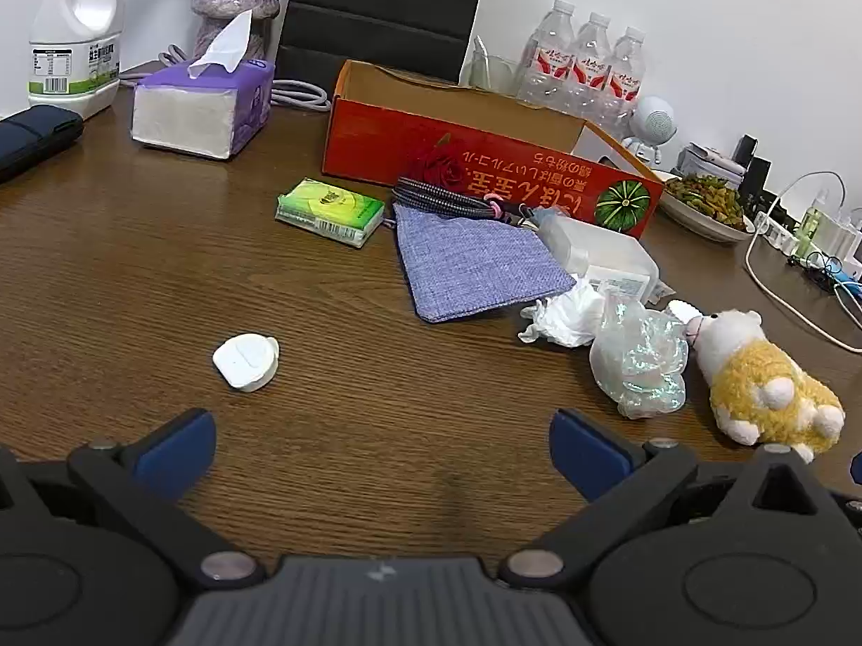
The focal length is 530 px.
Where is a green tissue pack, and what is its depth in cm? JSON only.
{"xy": [330, 210], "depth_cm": 35.7}
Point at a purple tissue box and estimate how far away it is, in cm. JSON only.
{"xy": [207, 108], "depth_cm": 41.5}
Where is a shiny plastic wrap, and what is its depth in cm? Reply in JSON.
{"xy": [640, 358], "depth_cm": 25.1}
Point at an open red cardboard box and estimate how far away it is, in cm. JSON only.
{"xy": [387, 136], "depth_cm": 43.9}
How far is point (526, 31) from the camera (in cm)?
75.3
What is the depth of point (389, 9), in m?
0.646
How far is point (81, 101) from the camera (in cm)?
44.7
